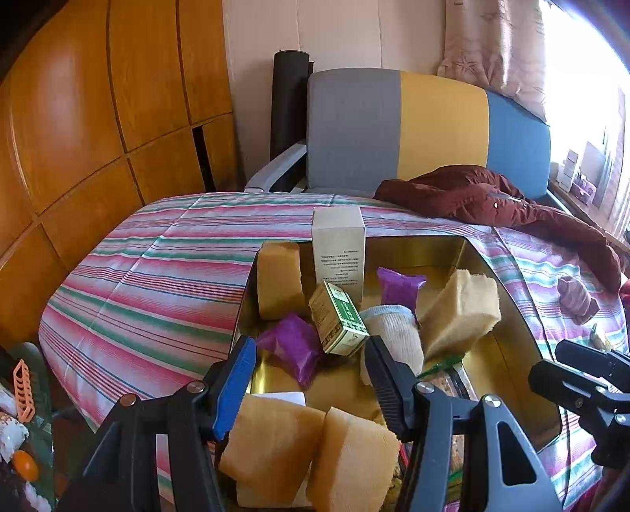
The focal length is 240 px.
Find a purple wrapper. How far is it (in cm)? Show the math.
Pixel: (291, 340)
Edges: (274, 326), (316, 365)
Size in pixels = √((316 - 274)² + (365 - 326)²) = 57 px
True size ≈ 5.2 cm
Depth = focal length · true size / size in pixels = 240 · 5.2 / 57 = 21.9 cm
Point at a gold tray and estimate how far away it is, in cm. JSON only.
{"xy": [497, 365], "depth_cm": 19.0}
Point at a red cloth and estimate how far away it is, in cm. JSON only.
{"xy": [471, 194], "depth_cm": 34.2}
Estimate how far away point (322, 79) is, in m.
0.749
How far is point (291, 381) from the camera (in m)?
0.208
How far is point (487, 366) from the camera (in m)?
0.194
